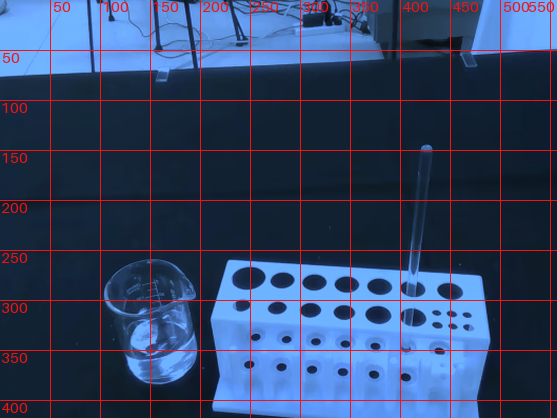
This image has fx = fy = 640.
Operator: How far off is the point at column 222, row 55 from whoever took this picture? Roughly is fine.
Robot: 277 cm
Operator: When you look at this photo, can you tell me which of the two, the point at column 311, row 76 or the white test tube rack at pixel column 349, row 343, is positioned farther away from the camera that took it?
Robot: the point at column 311, row 76
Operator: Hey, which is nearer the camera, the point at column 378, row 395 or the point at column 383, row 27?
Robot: the point at column 378, row 395
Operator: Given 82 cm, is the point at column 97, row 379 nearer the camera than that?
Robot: yes
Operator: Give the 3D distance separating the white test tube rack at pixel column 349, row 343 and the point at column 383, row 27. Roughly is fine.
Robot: 222 cm
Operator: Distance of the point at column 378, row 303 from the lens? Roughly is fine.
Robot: 54 cm
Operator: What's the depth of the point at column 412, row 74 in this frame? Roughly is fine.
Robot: 102 cm
